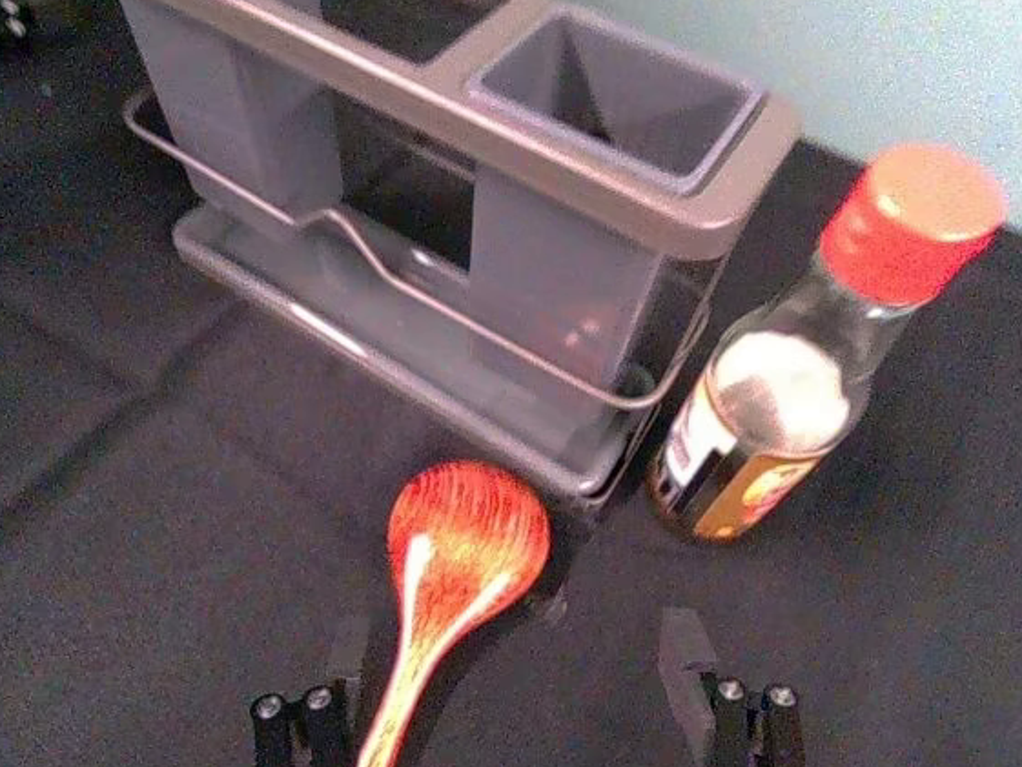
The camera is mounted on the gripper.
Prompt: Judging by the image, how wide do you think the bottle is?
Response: 3.5 centimetres

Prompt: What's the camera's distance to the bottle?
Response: 20.7 centimetres

